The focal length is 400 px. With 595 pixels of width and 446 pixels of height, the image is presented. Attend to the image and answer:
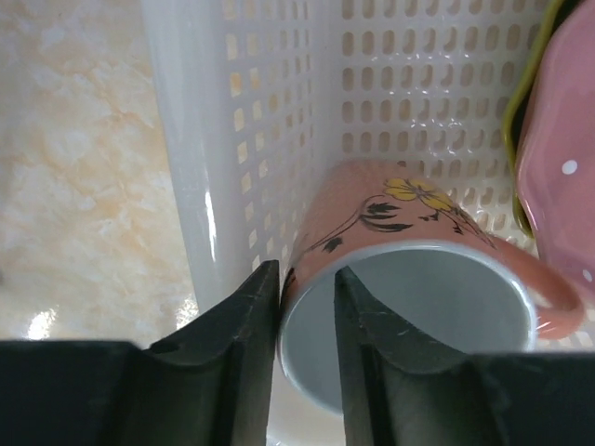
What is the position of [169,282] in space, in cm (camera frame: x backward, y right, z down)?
(-26.5, -8.4, 4.0)

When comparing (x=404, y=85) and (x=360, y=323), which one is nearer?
(x=360, y=323)

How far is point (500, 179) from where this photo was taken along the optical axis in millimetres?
212

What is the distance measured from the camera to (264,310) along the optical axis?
0.11 metres

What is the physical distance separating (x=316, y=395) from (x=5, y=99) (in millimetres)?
225

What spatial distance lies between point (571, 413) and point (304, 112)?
16.3cm

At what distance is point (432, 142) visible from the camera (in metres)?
0.21

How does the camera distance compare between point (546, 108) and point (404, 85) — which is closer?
point (546, 108)

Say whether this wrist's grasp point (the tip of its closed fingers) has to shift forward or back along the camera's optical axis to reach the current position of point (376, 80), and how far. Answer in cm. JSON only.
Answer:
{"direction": "forward", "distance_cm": 4.6}

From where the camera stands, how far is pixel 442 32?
0.18 m

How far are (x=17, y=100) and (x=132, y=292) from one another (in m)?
0.13

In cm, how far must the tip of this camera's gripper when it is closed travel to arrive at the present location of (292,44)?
9.2

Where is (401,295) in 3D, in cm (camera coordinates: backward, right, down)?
(-16.4, 4.3, 3.0)

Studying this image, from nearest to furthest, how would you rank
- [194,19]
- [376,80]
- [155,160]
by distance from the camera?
[194,19] → [376,80] → [155,160]

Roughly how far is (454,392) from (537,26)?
0.20 m

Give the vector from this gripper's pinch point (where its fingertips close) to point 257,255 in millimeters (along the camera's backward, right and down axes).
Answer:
(-1, -17, -7)

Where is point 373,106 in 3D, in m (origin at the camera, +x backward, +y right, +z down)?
(-0.201, 0.038, -0.058)

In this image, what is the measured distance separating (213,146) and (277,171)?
1.72 inches

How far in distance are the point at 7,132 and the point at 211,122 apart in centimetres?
17.9

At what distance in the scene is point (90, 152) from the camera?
0.23 metres

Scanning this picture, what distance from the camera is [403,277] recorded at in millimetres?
166

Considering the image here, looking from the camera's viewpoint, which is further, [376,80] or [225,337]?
[376,80]

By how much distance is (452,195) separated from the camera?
21.9 centimetres

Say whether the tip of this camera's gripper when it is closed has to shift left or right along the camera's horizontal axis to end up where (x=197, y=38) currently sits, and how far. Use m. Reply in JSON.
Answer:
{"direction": "left", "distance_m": 0.029}

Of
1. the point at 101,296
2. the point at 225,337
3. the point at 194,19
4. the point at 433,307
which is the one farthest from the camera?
the point at 101,296

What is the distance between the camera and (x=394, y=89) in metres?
0.20

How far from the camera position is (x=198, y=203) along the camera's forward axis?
0.402 ft
